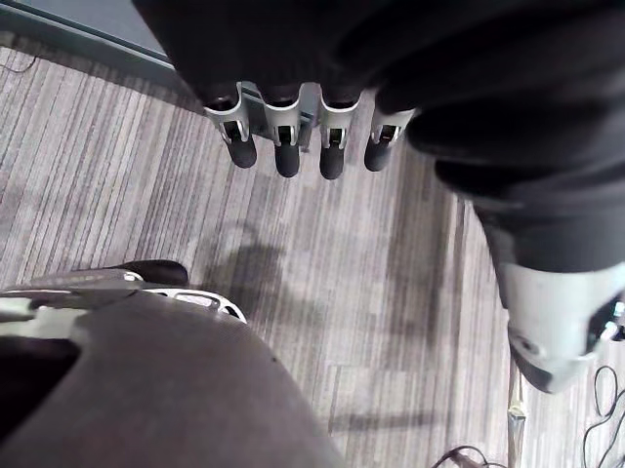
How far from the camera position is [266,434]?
0.089 meters

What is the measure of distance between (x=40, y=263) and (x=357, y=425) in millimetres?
659

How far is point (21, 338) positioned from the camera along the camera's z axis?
0.115 metres

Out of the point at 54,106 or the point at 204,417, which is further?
the point at 54,106

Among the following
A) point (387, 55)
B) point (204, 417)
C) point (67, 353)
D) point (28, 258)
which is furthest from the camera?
point (28, 258)

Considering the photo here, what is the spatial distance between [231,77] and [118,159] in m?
0.544

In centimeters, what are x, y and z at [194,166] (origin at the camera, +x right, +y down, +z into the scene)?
(-23.7, -14.5, 55.4)

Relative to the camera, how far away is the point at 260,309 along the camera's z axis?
1.920 ft

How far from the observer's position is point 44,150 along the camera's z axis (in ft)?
1.533

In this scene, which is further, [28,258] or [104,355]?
[28,258]

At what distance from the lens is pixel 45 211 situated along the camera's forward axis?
18.27 inches

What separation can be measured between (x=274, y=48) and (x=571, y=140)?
66 mm

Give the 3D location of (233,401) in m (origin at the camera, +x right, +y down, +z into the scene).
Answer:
(-0.028, 0.051, 0.096)

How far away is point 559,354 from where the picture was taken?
0.109 meters

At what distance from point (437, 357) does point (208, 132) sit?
727mm

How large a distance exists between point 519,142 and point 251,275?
0.557 m

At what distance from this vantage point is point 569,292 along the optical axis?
0.289 feet

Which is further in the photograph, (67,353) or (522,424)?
(522,424)

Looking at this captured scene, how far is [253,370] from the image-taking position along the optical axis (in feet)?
0.384

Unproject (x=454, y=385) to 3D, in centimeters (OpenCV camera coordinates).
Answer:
(33.6, 35.9, 75.3)

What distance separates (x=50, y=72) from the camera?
474mm

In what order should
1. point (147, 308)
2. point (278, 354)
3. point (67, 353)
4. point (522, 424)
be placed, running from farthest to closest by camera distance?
point (522, 424)
point (278, 354)
point (147, 308)
point (67, 353)

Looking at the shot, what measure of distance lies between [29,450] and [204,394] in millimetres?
41
